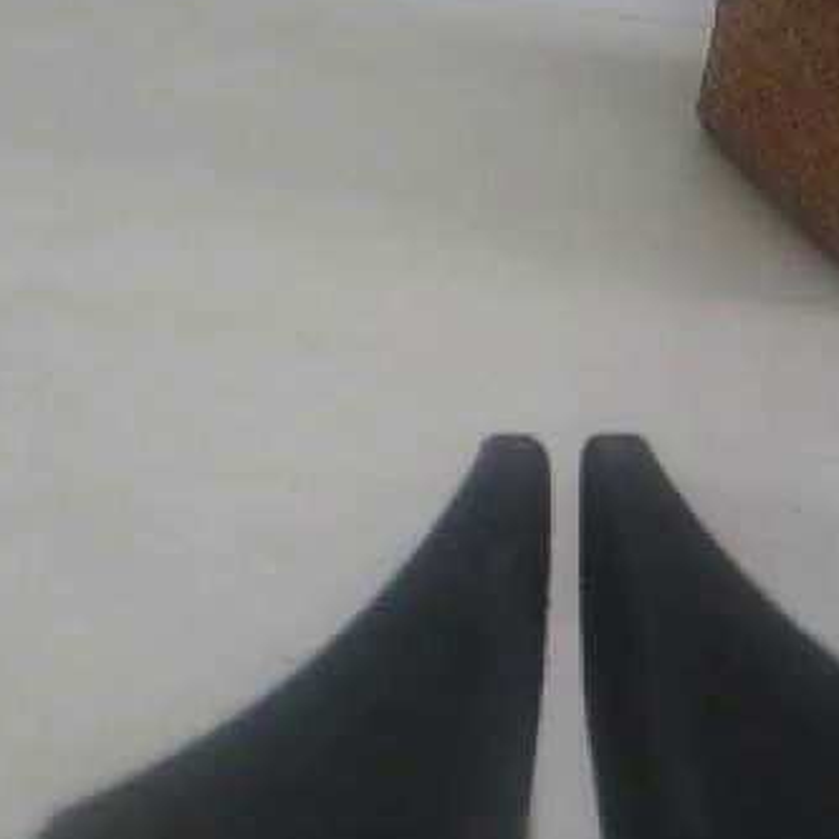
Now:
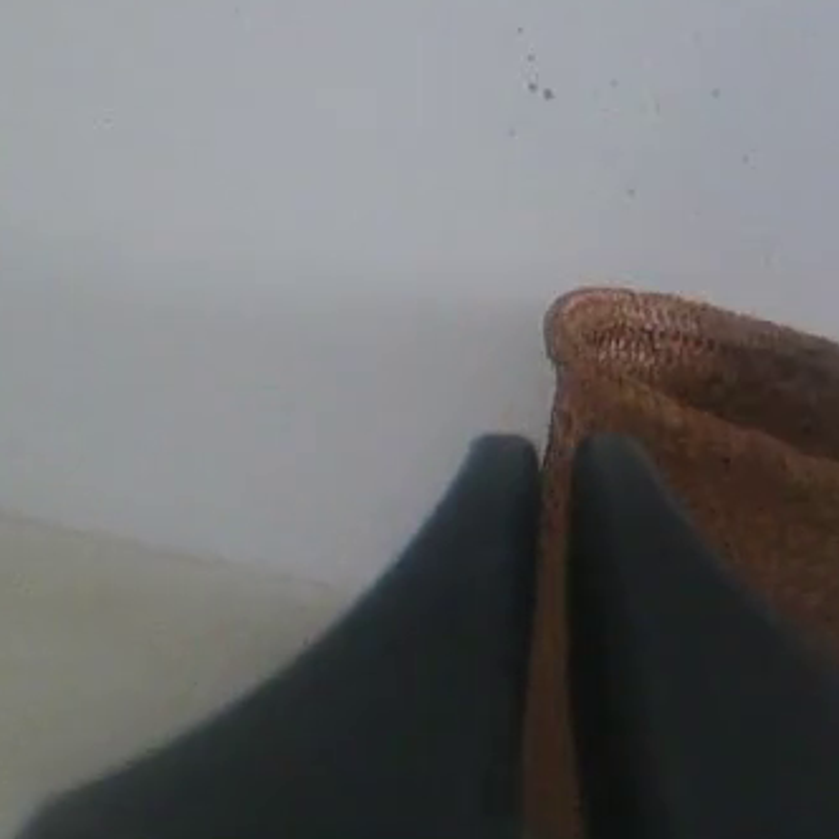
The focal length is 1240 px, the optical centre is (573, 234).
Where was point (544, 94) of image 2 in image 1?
out of view
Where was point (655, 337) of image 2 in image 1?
out of view
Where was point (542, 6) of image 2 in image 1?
out of view
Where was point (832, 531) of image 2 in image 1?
out of view
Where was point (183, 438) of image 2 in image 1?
out of view
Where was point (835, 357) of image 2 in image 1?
out of view
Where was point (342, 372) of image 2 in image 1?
out of view
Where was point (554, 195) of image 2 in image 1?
out of view
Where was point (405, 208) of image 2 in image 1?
out of view
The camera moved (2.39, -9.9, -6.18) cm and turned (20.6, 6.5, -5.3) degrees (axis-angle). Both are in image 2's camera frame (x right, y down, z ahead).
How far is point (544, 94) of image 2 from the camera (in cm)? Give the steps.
In image 1: out of view, so can't triangulate
Depth by eye: about 66.4 cm
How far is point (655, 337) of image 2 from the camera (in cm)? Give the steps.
In image 1: out of view, so can't triangulate
Depth by eye: about 67.0 cm
